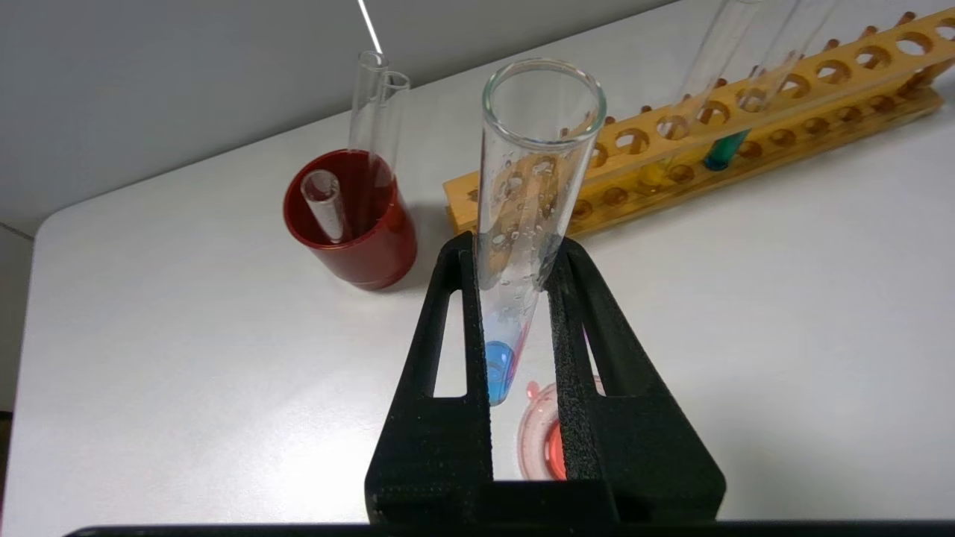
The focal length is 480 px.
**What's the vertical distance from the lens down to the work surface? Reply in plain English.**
The lens's height over the work surface is 35.8 cm.

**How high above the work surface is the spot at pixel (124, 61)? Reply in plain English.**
Relative to the work surface, the height of the spot at pixel (124, 61) is 11.5 cm.

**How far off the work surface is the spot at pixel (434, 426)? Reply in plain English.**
The spot at pixel (434, 426) is 27.7 cm above the work surface.

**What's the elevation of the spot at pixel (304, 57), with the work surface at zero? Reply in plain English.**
The spot at pixel (304, 57) is 6.5 cm above the work surface.

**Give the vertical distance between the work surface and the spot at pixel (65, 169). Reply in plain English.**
Measured up from the work surface, the spot at pixel (65, 169) is at 4.0 cm.

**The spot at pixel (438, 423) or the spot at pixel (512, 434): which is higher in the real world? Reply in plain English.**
The one that's higher is the spot at pixel (438, 423).

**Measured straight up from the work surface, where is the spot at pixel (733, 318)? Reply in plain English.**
The spot at pixel (733, 318) is 0.0 cm above the work surface.

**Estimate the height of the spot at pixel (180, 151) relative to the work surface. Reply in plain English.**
Relative to the work surface, the height of the spot at pixel (180, 151) is 1.6 cm.

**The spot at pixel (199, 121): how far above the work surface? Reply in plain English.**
The spot at pixel (199, 121) is 4.0 cm above the work surface.

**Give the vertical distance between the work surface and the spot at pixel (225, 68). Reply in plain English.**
Measured up from the work surface, the spot at pixel (225, 68) is at 8.0 cm.

